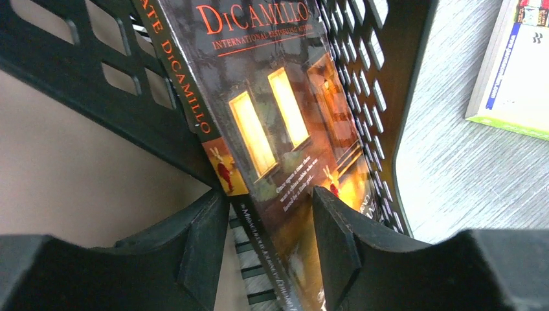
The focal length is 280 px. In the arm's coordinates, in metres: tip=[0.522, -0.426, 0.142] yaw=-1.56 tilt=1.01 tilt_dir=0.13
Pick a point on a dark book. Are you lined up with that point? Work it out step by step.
Dark book: at (243, 50)
Spot straight below the gripper: (268, 190)
Error right in the picture ≈ -0.005 m
Error up in the picture ≈ 0.062 m
Picture right, in the arm's axes = (cos(yaw), sin(yaw)) = (cos(-1.56), sin(-1.56)) = (0.011, -1.000)
Picture up, in the arm's axes = (-sin(yaw), cos(yaw)) = (1.000, 0.011)
Move = error right × picture right + error up × picture up = -0.005 × (0.011, -1.000) + 0.062 × (1.000, 0.011) = (0.062, 0.006) m
Target = tip + move = (0.522, -0.426) + (0.062, 0.006) = (0.584, -0.420) m
Length of the move = √(0.062² + 0.006²) = 0.062 m
Lined up (within 0.02 m)? 0.062 ≥ 0.02, so no
